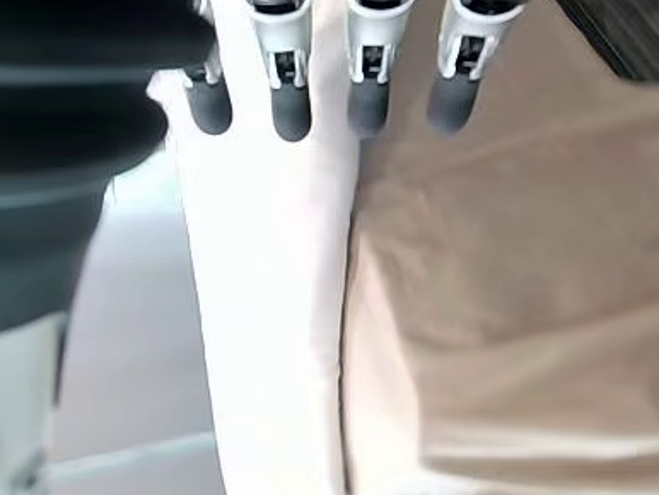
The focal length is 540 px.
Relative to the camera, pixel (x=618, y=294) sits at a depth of 478 mm.
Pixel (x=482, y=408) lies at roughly 435 mm from the camera.
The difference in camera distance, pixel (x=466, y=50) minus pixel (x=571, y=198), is -377 mm.
